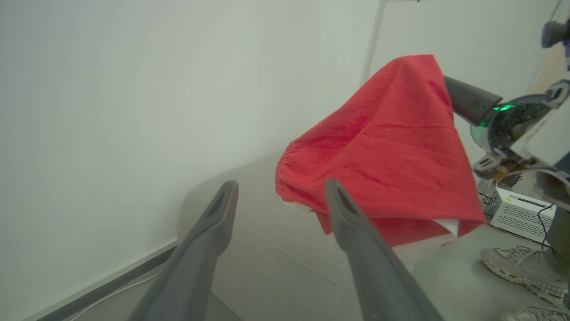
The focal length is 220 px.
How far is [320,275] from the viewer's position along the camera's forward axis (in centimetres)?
36.7

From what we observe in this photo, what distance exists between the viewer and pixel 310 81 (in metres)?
1.059

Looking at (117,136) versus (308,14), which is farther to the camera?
(308,14)

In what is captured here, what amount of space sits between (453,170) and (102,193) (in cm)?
70.2

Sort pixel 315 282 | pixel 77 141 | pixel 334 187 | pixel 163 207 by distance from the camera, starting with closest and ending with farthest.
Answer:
pixel 334 187 → pixel 315 282 → pixel 77 141 → pixel 163 207

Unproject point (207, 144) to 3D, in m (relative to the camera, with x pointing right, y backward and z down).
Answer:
(-0.265, -0.738, -0.083)

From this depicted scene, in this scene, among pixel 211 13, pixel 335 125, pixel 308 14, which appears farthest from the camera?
pixel 308 14

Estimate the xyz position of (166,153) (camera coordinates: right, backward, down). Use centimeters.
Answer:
(-35.2, -63.4, -4.7)

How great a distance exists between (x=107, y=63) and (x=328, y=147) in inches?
20.63

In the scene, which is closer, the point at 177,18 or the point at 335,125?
the point at 335,125

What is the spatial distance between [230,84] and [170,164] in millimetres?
318

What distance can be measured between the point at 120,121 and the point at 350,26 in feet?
3.701

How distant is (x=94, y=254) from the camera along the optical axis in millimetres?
573

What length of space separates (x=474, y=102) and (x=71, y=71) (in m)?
0.645

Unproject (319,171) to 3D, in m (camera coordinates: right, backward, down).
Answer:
(0.031, -0.201, 0.002)

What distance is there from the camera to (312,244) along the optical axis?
40.9 centimetres

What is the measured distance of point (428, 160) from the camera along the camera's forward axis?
161mm

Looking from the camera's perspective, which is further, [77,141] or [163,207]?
[163,207]

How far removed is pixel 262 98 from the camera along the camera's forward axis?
854mm

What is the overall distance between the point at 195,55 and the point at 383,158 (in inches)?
23.95

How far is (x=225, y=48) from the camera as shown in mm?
643

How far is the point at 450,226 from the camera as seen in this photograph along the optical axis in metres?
0.150

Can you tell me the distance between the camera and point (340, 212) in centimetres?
8.7
